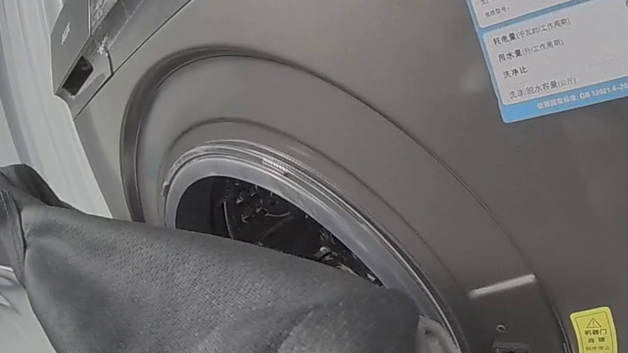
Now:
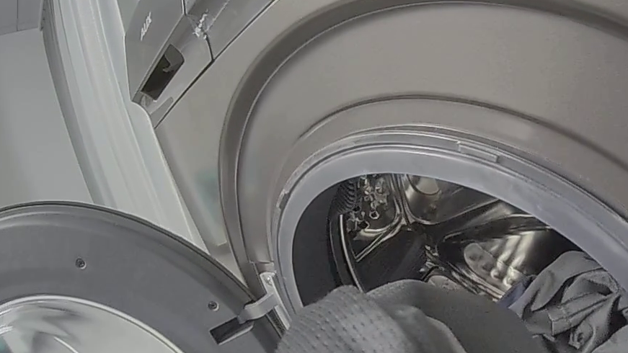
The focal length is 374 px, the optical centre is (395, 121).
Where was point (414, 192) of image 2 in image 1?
hidden
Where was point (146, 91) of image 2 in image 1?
[66, 88]
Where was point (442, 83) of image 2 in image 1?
[254, 114]
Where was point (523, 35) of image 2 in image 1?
[294, 89]
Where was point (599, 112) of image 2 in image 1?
[345, 148]
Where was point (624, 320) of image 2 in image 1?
hidden
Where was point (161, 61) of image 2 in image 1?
[76, 66]
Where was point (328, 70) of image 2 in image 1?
[188, 94]
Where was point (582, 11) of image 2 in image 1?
[324, 77]
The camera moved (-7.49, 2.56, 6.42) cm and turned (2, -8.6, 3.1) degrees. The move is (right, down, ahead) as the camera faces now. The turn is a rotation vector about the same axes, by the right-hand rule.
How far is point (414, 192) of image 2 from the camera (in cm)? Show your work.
Same point in image 1: hidden, so can't triangulate
Depth by eye ≈ 60.8 cm
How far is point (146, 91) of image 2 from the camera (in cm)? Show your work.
Same point in image 1: (66, 88)
Lens distortion: too large to triangulate
Depth by eye ≈ 35.4 cm
